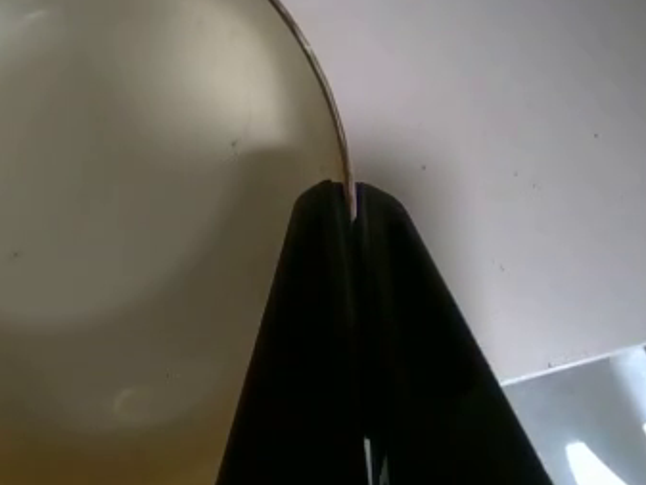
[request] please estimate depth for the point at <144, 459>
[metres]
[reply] 0.164 metres.
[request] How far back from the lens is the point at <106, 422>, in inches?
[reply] 6.7 inches.
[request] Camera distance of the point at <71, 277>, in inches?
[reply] 6.9 inches.
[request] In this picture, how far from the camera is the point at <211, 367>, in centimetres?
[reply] 16.8 centimetres.
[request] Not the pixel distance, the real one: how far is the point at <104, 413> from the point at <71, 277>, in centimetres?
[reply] 3.9 centimetres.
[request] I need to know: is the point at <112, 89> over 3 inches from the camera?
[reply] Yep.
